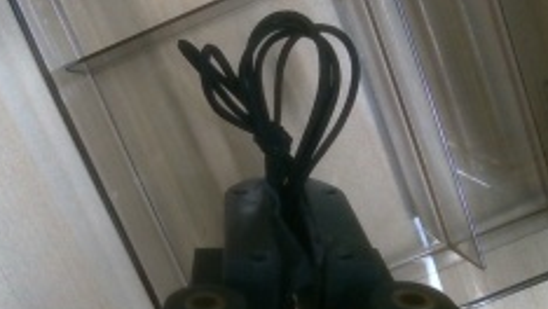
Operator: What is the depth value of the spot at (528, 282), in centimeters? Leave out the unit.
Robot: 14.0
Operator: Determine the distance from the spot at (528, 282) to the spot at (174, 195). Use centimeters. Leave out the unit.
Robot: 9.7
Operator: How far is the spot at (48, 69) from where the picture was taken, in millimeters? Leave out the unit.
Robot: 112
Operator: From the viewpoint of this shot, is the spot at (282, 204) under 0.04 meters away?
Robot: nope
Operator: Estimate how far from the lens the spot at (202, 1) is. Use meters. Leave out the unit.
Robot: 0.116
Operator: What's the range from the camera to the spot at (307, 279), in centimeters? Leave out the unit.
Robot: 8.5
